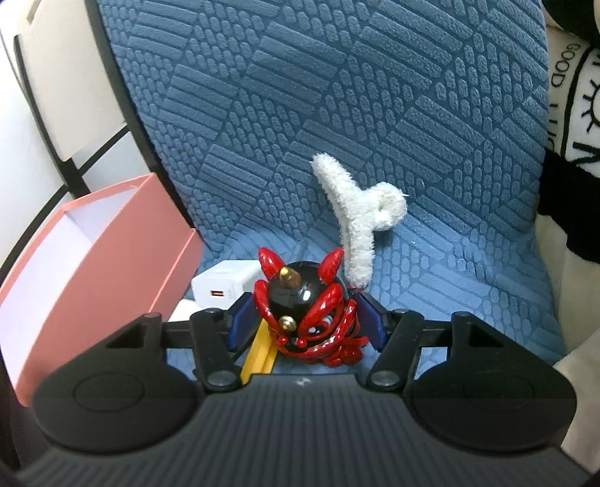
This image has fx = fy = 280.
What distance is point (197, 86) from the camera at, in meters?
0.178 meters
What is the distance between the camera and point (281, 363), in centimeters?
20.3 centimeters
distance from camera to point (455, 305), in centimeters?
19.9 centimeters
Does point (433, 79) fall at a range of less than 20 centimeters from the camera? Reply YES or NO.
YES
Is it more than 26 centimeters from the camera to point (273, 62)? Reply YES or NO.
NO
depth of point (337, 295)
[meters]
0.140 meters
